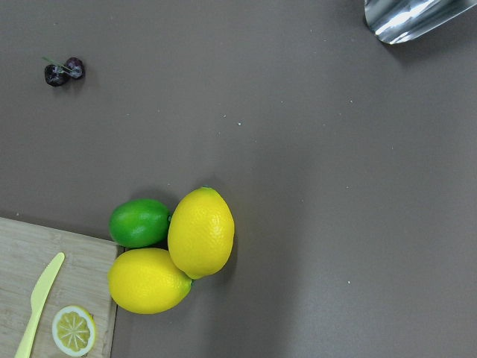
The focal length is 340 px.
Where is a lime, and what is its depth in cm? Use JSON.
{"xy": [139, 220], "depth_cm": 36.0}
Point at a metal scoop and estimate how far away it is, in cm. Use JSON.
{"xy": [396, 22], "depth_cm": 33.0}
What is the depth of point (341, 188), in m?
0.351
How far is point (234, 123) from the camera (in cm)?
38.3
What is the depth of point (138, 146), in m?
0.414
